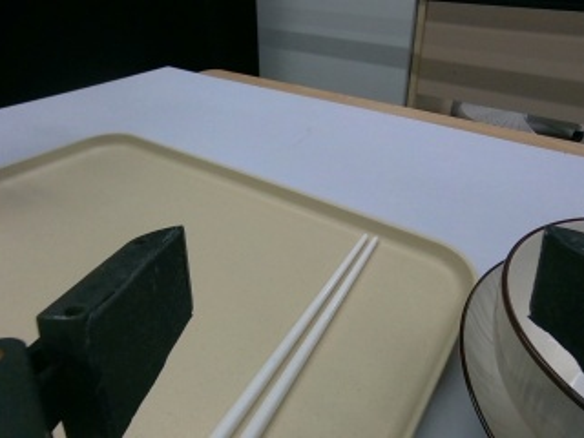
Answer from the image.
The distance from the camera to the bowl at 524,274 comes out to 147 millimetres.
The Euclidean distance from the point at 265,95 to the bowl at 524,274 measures 453 millimetres.
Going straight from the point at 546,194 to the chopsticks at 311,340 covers 241 millimetres.
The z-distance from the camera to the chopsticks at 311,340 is 198 millimetres.
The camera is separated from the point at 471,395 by 139 millimetres.
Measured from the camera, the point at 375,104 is 531 millimetres away.
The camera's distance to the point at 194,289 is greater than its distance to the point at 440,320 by 31 millimetres.
